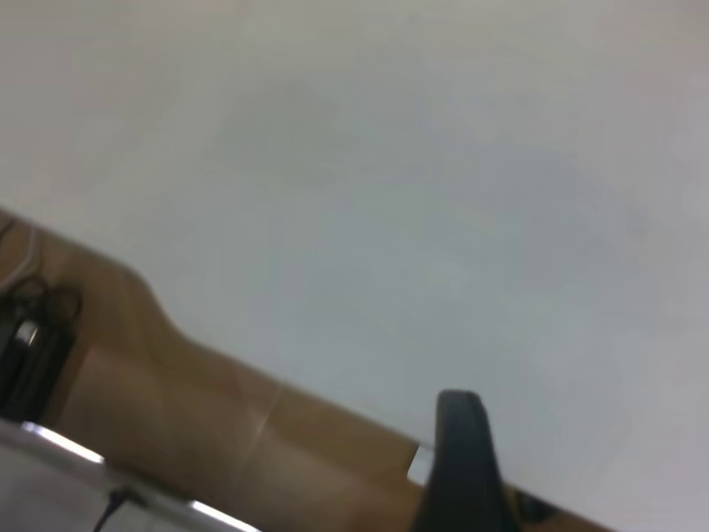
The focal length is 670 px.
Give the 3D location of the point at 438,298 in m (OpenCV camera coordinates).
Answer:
(0.056, 0.017, 0.424)

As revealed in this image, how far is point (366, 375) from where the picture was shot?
1.346 ft

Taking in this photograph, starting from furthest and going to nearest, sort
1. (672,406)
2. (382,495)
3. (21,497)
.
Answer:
(382,495) > (21,497) > (672,406)

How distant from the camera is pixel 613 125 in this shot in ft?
1.506

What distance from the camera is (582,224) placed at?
440 mm

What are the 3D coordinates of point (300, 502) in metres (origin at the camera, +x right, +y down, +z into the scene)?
(-0.090, 0.435, 1.275)

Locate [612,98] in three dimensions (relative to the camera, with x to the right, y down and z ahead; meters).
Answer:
(0.180, -0.119, 0.465)

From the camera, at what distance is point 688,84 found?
46.9 centimetres

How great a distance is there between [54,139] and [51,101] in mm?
27

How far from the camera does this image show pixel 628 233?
440 mm

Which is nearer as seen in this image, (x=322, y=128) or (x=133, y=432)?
(x=322, y=128)

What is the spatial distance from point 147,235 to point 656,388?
328 millimetres

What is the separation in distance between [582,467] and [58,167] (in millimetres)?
374

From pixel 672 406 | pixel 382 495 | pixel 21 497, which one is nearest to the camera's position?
pixel 672 406

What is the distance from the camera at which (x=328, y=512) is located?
1272mm

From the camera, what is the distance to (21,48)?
0.457 meters

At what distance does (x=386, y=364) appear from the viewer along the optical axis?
41.2 centimetres

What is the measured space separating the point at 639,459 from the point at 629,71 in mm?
260

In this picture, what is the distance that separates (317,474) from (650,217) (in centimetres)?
97.5

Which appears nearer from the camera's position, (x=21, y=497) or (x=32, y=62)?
(x=32, y=62)

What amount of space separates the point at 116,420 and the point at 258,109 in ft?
3.293

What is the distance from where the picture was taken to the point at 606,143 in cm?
45.6
